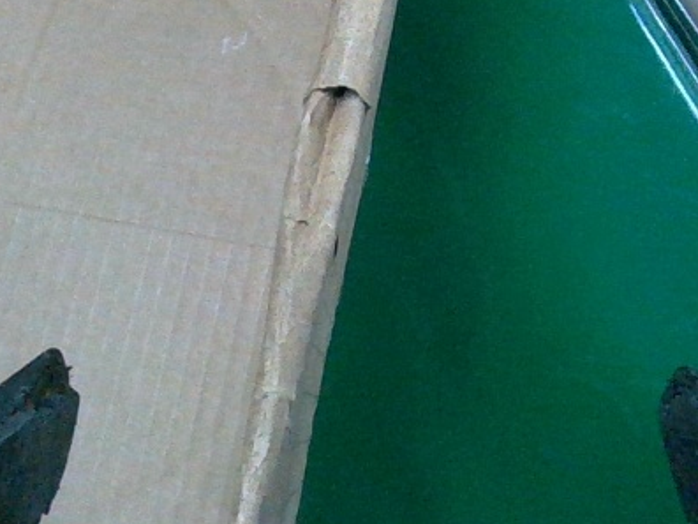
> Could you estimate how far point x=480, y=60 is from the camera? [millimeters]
331 mm
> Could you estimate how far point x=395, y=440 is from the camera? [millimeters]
285 mm
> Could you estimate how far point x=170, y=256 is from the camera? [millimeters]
285 mm
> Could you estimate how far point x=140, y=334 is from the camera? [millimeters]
276 mm
